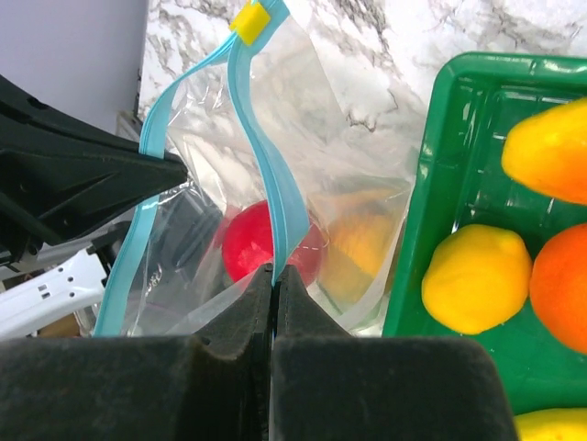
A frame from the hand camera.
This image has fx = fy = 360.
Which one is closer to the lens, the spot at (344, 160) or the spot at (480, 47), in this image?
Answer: The spot at (480, 47)
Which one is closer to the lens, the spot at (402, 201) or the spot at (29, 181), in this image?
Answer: The spot at (29, 181)
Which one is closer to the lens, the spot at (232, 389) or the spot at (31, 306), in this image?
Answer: The spot at (232, 389)
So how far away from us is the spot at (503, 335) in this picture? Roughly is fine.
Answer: 0.28 meters
